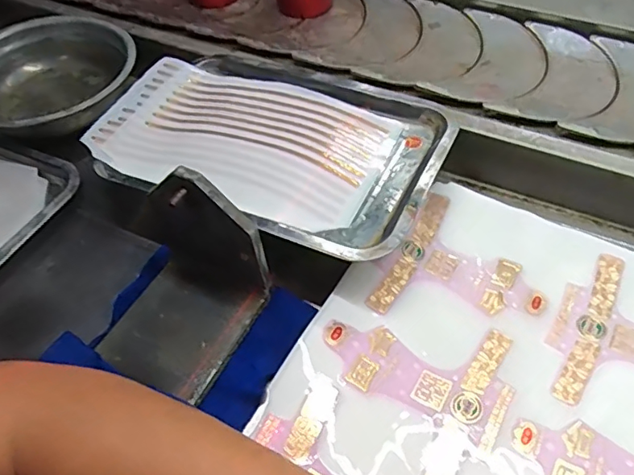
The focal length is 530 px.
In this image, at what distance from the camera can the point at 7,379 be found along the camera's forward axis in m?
0.240

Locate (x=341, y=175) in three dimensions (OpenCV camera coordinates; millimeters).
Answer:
(23, -55, 473)

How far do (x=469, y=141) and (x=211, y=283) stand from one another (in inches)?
13.17

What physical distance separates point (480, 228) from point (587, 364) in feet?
0.478

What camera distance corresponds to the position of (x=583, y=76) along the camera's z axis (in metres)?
0.576

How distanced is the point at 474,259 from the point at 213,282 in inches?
8.89

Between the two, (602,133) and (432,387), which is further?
(602,133)

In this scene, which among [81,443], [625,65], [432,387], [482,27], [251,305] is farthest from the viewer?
[482,27]

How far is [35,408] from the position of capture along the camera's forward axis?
231mm

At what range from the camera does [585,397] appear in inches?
14.79

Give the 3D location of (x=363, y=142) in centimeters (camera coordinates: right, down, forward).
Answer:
(4.5, -9.0, 50.5)

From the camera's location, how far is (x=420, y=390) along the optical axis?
0.389 metres

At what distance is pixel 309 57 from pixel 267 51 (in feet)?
0.177

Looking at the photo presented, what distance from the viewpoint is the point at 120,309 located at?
458 mm

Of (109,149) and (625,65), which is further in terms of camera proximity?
(625,65)

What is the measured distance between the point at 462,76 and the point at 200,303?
38.2 centimetres

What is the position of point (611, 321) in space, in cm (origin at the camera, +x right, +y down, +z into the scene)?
(23.6, 6.7, 41.1)

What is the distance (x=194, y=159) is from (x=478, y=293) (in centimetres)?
28.4

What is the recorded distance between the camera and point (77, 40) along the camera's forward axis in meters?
0.675

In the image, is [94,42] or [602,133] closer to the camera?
[602,133]

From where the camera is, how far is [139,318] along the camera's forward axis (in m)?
0.448

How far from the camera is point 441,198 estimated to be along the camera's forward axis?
498 millimetres

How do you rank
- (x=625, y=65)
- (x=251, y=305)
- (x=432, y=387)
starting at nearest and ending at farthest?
(x=432, y=387)
(x=251, y=305)
(x=625, y=65)
